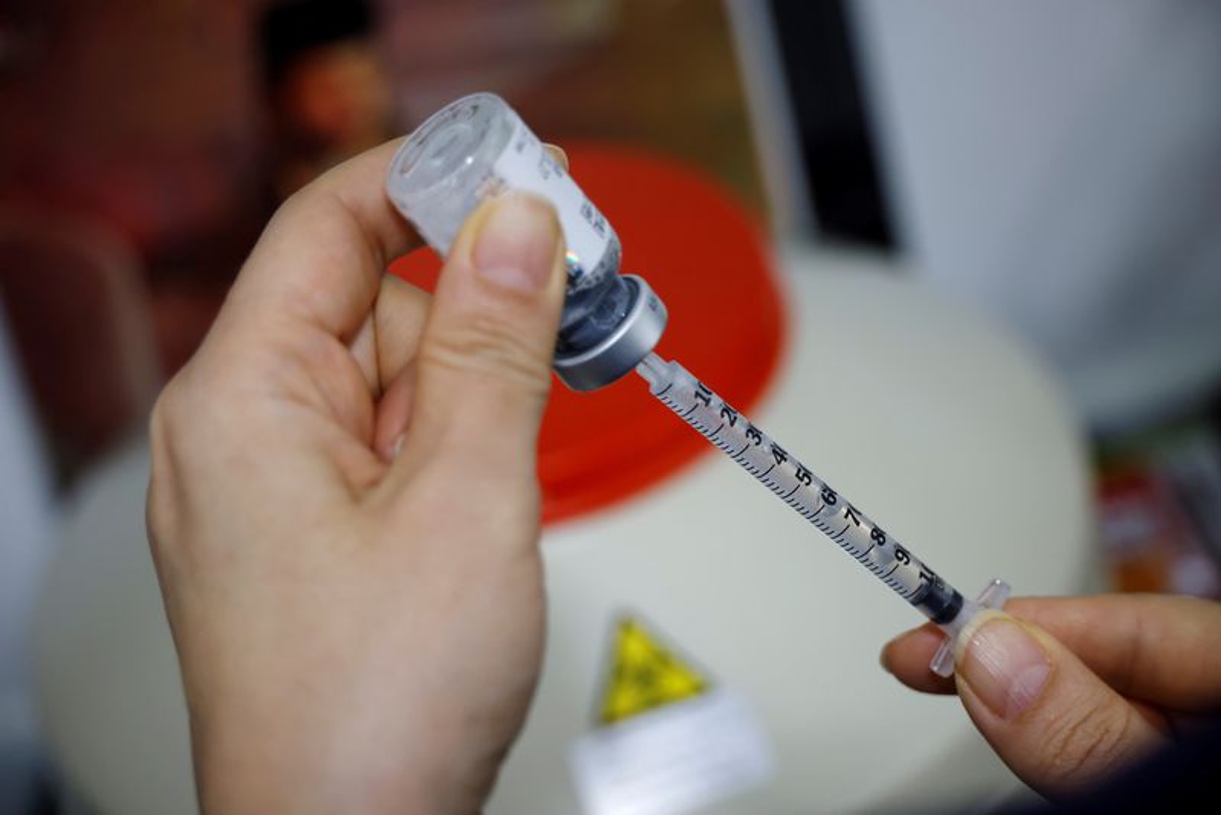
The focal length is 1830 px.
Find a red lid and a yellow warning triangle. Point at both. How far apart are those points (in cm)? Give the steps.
Red lid: at (696, 331), depth ≈ 71.9 cm
Yellow warning triangle: at (644, 675), depth ≈ 69.0 cm
Offset in the image plane ≈ 13.2 cm
Depth offset = 71.9 - 69.0 = 2.9 cm
Distance = sqrt(offset in the image plane^2 + depth offset^2) = sqrt(13.2^2 + 2.9^2) = 13.5 cm
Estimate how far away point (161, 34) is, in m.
0.88
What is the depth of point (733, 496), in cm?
71.3
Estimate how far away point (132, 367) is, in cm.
93.8
